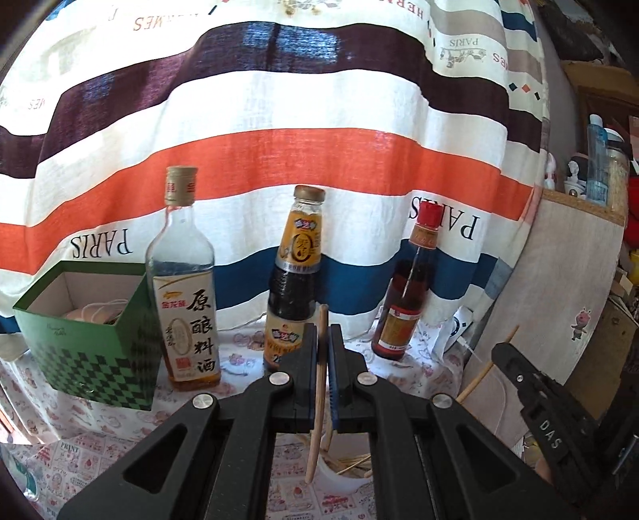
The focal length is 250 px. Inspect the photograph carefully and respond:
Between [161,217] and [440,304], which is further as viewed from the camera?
[440,304]

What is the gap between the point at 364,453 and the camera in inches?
10.68

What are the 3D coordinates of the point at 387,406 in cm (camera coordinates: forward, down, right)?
(6.5, 4.3, 2.1)

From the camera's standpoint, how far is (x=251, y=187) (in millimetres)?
243

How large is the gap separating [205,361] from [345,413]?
237 mm

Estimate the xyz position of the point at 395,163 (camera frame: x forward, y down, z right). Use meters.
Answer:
(0.225, -0.105, 0.078)

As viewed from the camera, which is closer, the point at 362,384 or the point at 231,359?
the point at 362,384

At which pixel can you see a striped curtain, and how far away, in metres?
(278, 151), 0.237 metres

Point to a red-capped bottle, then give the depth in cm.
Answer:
[407,295], 34.8 cm

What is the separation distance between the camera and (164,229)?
0.639 feet

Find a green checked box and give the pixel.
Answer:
[92,351]

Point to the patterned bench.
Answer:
[100,419]

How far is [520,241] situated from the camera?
29.3cm

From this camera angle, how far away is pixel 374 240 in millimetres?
255

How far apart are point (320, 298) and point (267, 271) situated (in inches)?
2.98

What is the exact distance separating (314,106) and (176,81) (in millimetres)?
154

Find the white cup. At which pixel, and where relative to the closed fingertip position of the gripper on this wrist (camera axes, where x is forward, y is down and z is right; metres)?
(342, 478), offset (0.083, 0.219, 0.030)

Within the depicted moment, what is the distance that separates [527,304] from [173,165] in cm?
52.2

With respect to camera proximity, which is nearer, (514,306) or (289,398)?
(289,398)

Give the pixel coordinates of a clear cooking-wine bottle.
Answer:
[183, 287]

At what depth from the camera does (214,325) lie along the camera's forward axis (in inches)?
9.55

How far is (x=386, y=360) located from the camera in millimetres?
375

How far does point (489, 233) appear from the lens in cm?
33.2
